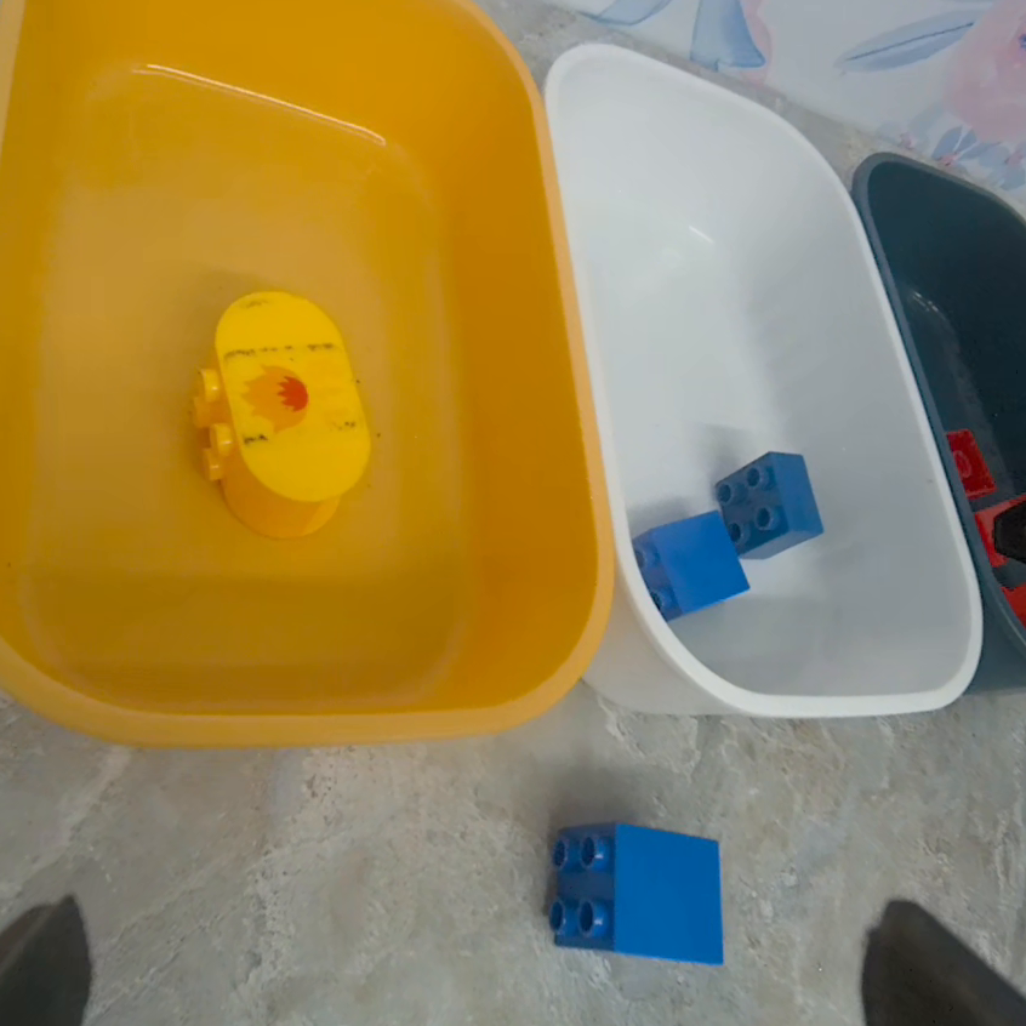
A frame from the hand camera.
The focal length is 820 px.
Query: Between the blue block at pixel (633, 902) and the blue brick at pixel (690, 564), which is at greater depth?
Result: The farther one is the blue brick.
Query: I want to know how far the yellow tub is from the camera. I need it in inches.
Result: Looks like 12.1 inches.
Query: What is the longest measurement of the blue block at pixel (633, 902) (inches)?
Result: About 1.9 inches, I think.
